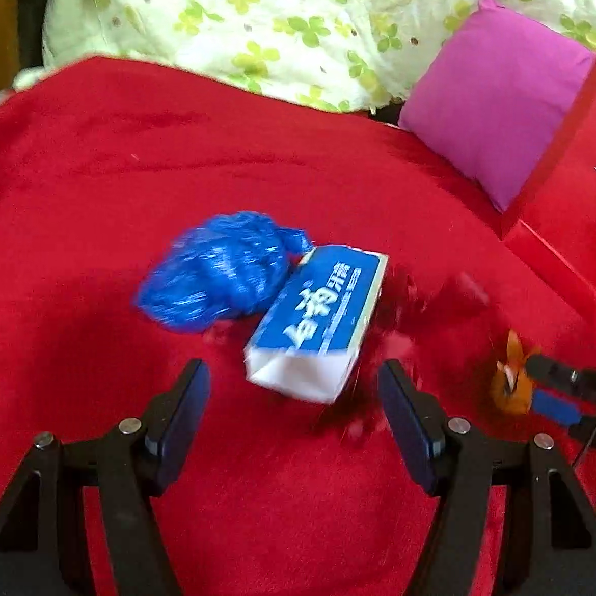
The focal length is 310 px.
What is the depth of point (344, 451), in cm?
16.5
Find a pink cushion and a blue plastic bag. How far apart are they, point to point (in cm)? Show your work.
Pink cushion: at (489, 105), depth ~ 35.3 cm
Blue plastic bag: at (228, 268), depth ~ 17.1 cm
Offset in the image plane ~ 43.2 cm
Depth offset = 35.3 - 17.1 = 18.2 cm
Total distance = sqrt(offset in the image plane**2 + depth offset**2) = sqrt(43.2**2 + 18.2**2) = 46.9 cm
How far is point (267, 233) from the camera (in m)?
0.186
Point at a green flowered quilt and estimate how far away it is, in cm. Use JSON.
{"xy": [330, 22], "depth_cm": 55.1}
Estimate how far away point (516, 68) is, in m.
0.299
